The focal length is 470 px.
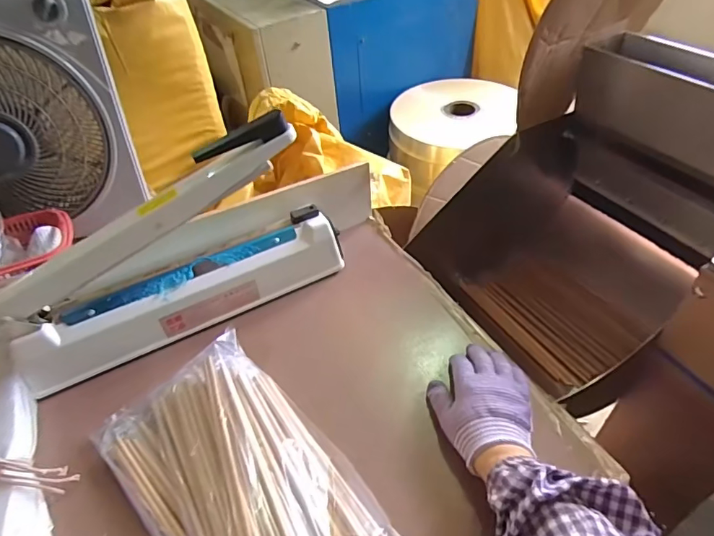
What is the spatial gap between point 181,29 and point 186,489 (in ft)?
2.679

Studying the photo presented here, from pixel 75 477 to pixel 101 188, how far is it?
1.409 feet

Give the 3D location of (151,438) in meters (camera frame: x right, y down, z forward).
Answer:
(-0.225, 0.187, 0.513)

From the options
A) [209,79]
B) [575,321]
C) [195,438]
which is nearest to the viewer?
[195,438]

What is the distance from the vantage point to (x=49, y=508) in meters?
0.465

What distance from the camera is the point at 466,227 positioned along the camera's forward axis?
88.3cm

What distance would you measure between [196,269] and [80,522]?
29.9 centimetres

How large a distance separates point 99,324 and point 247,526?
0.322 meters

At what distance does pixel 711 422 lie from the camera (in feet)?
2.018

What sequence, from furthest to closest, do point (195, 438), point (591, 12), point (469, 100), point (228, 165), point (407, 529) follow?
point (469, 100), point (591, 12), point (228, 165), point (195, 438), point (407, 529)

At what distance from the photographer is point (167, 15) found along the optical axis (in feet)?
2.823

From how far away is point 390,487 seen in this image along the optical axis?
18.10 inches

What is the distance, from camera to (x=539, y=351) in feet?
2.458

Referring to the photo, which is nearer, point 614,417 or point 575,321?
point 614,417

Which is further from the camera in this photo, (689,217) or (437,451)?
(689,217)

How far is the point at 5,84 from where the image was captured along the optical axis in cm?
62.7

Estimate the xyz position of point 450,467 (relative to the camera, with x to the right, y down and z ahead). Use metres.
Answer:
(0.093, 0.199, 0.470)

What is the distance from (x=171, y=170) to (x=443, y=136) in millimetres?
703

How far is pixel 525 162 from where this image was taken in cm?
86.8

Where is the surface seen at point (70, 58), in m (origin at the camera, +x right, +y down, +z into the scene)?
(-0.394, -0.289, 0.643)

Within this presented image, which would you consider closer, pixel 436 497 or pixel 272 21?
pixel 436 497

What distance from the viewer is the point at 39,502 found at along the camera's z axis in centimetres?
45.9

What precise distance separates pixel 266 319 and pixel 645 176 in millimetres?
601
